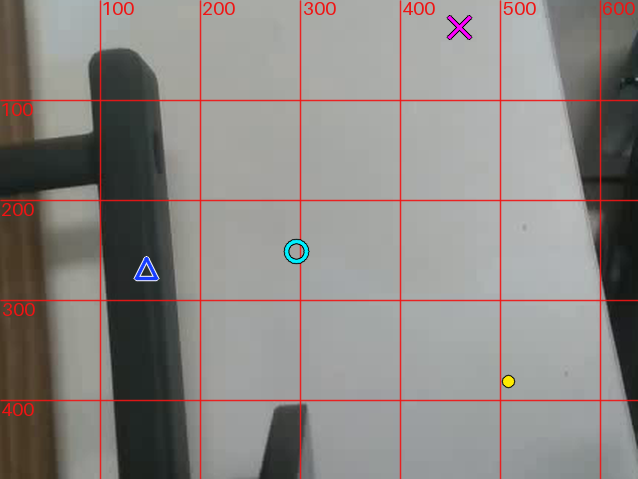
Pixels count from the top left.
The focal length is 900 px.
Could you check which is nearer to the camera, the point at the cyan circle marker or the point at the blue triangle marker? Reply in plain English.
The point at the blue triangle marker is nearer.
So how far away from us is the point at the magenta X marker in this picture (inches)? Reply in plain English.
About 11.7 inches from the camera.
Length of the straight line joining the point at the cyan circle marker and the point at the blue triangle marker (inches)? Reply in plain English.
I'd say 2.7 inches.
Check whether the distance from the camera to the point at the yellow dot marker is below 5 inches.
no
